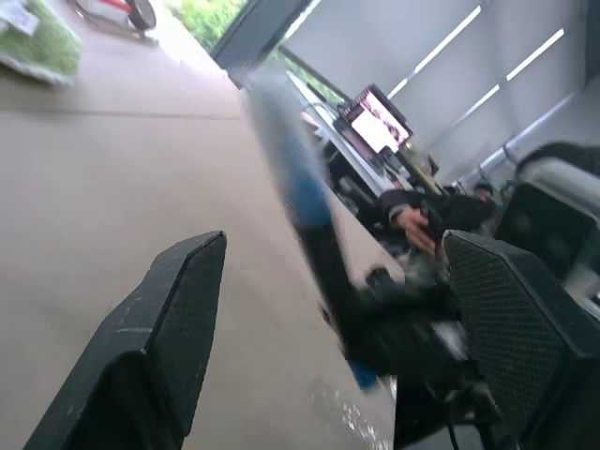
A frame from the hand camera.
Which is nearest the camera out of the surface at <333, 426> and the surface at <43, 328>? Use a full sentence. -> Depth-wise, of the surface at <333, 426> and the surface at <43, 328>, the nearer is the surface at <43, 328>.
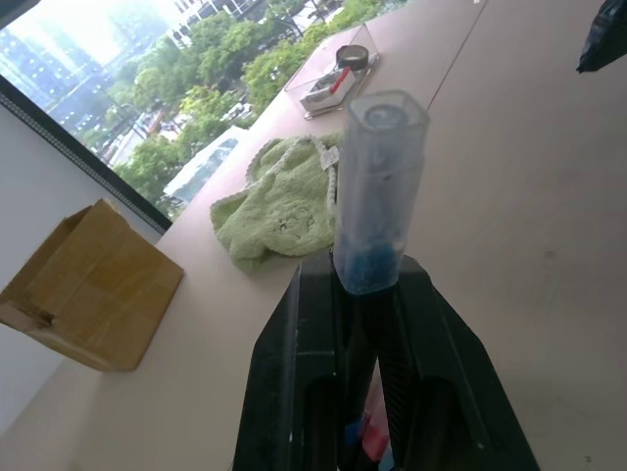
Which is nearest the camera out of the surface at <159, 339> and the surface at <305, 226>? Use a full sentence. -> Depth-wise, of the surface at <159, 339> and the surface at <305, 226>, the nearer is the surface at <305, 226>.
